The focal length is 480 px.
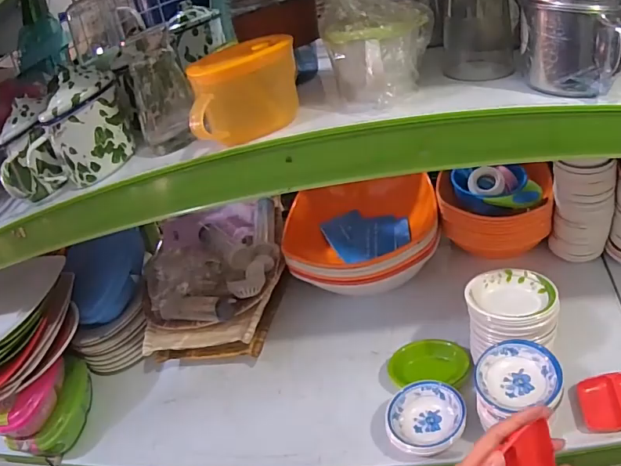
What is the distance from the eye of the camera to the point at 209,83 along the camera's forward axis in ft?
1.213

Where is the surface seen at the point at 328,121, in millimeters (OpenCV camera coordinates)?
(10, -89, 382)

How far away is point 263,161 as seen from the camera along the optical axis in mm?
395

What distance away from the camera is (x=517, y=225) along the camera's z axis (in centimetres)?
63.4

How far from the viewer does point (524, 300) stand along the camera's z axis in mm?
481

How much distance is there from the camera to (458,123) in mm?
324

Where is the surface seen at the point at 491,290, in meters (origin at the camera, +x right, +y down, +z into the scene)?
(0.198, 0.062, 0.499)

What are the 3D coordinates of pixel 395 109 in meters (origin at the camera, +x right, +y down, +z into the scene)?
(0.063, -0.100, 0.375)

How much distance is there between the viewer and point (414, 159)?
0.363 meters

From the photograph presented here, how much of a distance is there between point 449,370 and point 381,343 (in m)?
0.114

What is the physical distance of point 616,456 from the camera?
0.422 m

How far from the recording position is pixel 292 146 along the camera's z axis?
378 millimetres

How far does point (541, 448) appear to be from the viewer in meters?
0.334
